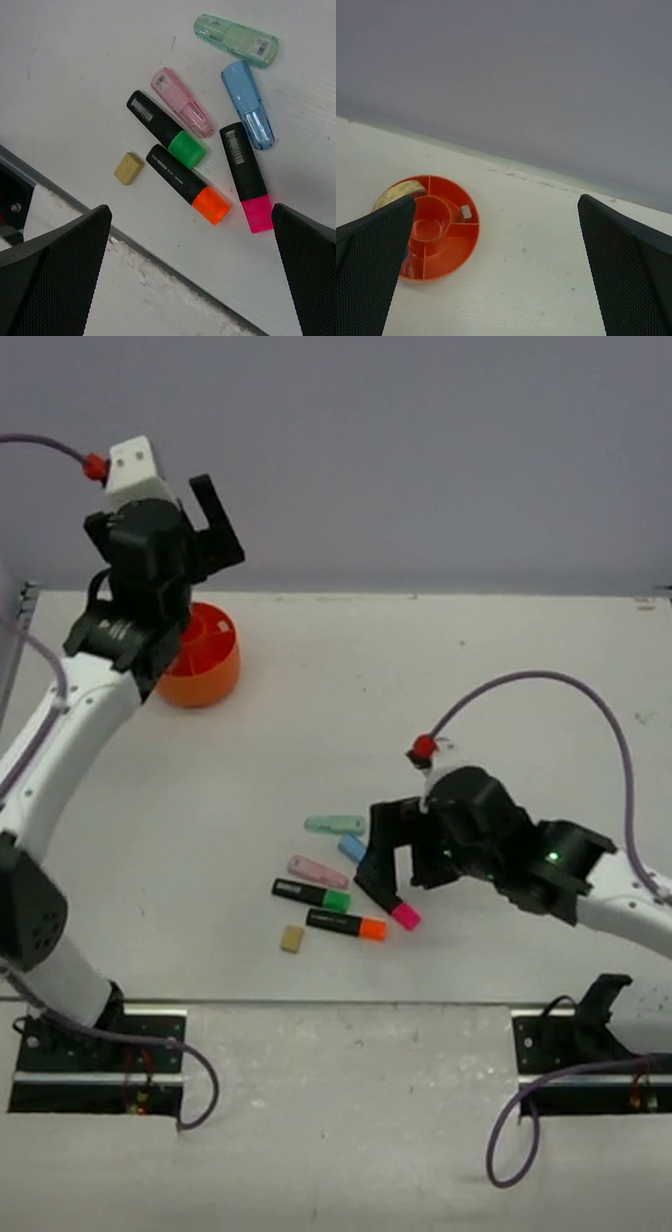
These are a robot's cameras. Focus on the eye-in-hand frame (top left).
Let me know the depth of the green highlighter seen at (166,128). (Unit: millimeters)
285 millimeters
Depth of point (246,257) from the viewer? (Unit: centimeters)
27.0 centimeters
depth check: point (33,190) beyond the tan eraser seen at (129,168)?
Yep
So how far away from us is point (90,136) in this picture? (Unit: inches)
13.9 inches
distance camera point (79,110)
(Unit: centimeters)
35.7 centimeters
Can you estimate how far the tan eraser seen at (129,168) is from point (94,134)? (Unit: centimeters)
7.1 centimeters
